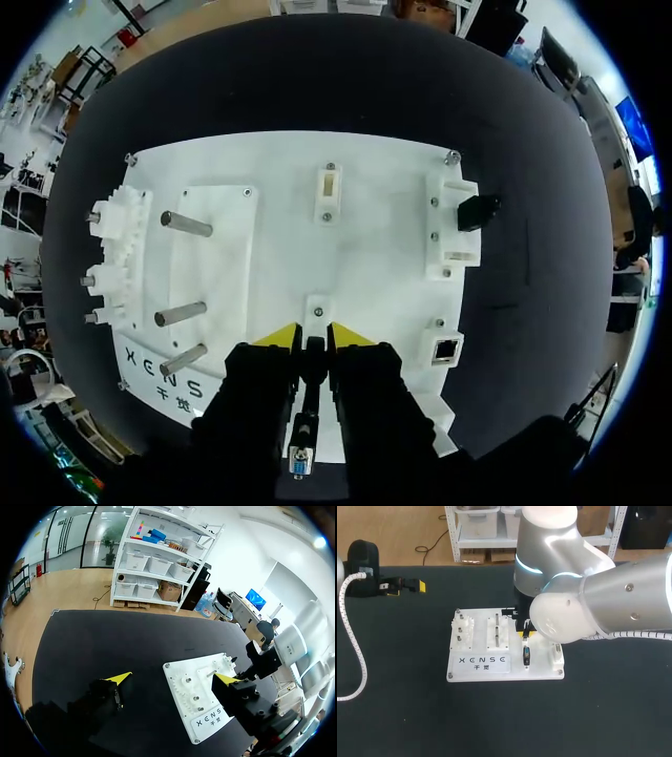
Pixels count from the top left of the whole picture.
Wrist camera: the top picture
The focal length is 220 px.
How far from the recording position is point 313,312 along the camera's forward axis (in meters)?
0.12

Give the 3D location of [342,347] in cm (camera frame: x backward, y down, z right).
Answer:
(-8.4, 4.2, 0.8)

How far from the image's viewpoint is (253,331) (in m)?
0.13

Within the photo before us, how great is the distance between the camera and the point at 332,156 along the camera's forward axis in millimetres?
136

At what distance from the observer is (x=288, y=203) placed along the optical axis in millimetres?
134

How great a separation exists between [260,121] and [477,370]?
0.862 ft

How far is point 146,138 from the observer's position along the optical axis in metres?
0.16

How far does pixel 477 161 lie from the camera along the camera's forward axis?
0.14 m

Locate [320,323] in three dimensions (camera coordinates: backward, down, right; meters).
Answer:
(-0.124, 0.046, -0.002)

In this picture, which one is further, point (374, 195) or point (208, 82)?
point (208, 82)

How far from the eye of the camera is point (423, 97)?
0.476ft

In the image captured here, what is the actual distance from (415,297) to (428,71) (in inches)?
8.23

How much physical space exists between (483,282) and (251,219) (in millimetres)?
167

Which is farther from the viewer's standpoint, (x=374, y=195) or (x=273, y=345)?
(x=374, y=195)

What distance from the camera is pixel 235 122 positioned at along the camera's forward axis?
0.15 metres

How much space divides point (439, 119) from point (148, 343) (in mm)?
306

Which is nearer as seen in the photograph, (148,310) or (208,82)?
(148,310)

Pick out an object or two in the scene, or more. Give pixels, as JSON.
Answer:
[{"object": "multi-pin plug", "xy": [302, 459]}]
